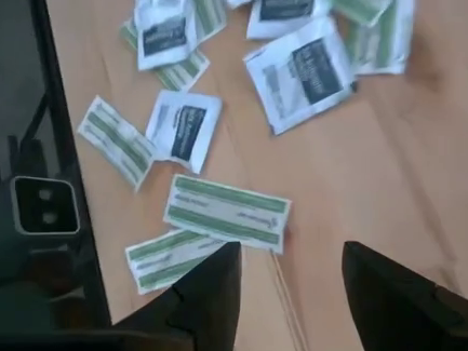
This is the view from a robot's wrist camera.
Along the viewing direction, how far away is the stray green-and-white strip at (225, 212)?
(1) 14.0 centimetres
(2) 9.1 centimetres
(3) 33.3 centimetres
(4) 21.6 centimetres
4

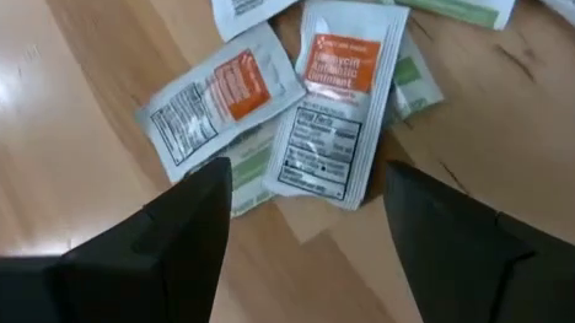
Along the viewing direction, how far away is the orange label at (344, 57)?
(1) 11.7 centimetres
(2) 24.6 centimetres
1

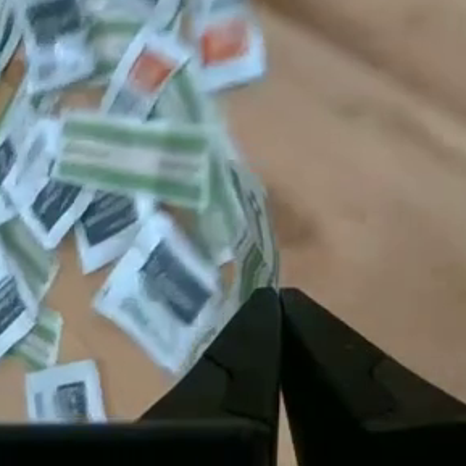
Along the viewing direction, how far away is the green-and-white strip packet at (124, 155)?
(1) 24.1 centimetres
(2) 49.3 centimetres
1

